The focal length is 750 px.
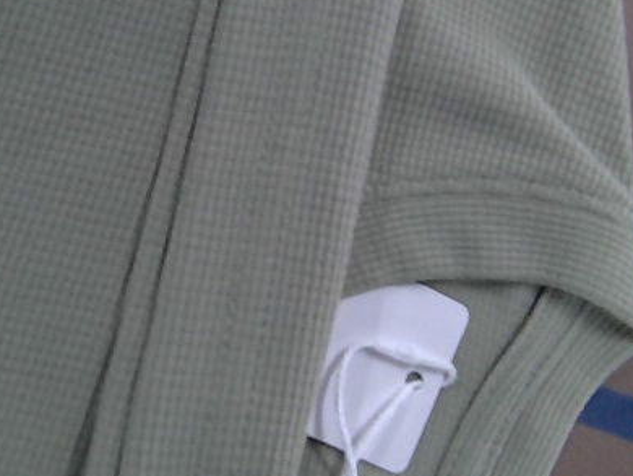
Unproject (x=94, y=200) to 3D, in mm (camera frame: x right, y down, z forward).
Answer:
(-44, -8, 148)

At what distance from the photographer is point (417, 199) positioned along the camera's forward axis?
167mm

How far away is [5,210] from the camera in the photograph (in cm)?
14.3

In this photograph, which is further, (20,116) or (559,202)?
(559,202)

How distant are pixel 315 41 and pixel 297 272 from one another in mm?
49

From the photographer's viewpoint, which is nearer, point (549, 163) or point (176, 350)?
point (176, 350)

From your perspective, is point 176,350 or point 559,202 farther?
point 559,202

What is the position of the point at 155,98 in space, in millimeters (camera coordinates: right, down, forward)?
(-33, -29, 153)

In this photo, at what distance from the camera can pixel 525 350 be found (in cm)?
17.1

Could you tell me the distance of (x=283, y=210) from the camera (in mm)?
157

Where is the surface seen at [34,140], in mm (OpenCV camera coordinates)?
(-56, -19, 145)

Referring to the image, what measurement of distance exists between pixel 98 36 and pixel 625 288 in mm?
125

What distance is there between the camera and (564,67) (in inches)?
7.06

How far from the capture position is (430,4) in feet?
0.561

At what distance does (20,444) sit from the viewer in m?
0.140

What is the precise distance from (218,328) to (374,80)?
62 mm

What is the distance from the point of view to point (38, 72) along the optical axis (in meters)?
0.147

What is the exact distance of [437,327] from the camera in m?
0.168

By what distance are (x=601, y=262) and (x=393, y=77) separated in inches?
2.40
